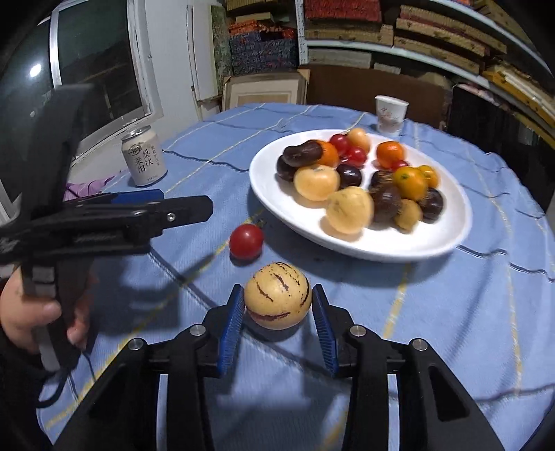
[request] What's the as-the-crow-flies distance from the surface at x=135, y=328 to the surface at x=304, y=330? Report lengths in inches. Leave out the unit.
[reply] 5.4
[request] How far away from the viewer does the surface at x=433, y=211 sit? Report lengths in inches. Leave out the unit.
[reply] 7.0
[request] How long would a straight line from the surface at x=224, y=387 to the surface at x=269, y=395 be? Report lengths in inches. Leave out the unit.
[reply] 1.1
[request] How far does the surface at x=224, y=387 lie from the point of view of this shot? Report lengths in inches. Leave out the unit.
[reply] 4.3
